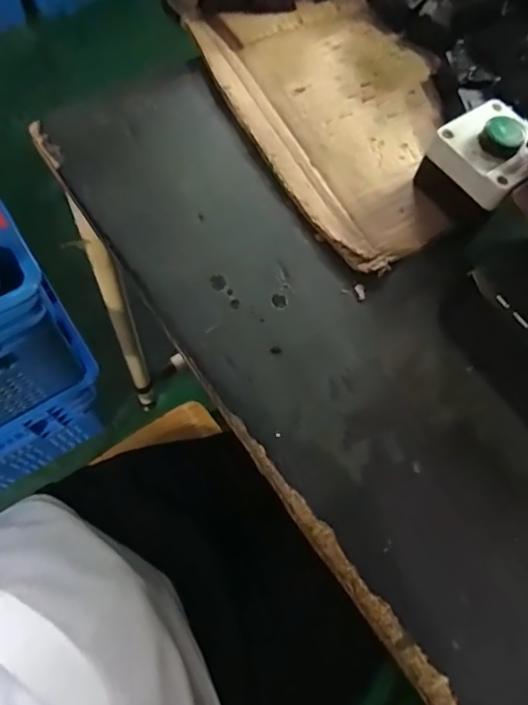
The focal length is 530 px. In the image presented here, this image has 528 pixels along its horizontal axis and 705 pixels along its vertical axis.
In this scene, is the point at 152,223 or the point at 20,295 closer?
the point at 152,223

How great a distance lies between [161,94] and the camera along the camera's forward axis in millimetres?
422

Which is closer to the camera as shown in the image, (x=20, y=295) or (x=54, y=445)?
(x=20, y=295)

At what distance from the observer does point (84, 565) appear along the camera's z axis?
39.3cm

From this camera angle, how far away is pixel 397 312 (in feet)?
1.230

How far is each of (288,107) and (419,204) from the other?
0.134 m

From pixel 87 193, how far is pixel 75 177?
1.7cm

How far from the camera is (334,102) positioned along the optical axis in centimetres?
43.1

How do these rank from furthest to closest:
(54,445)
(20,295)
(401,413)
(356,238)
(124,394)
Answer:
(124,394)
(54,445)
(20,295)
(356,238)
(401,413)

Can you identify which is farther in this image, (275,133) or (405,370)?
(275,133)

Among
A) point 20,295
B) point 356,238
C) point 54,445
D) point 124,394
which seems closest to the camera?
point 356,238

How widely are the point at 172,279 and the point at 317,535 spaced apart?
7.41 inches

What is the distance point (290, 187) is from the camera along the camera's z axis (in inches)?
15.80

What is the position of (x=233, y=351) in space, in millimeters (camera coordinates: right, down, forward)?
(-21, -2, 353)

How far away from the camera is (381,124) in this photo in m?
0.431

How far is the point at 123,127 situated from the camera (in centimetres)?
40.1

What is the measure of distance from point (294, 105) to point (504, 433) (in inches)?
11.70

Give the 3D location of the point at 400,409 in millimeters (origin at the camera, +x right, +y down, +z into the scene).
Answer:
(90, 36, 349)

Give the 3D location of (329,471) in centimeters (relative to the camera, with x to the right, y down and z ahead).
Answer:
(4.0, 7.2, 32.7)

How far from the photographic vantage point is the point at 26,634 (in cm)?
33.1

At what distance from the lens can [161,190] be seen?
0.395m

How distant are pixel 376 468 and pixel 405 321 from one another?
106 millimetres

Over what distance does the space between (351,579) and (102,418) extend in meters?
0.815
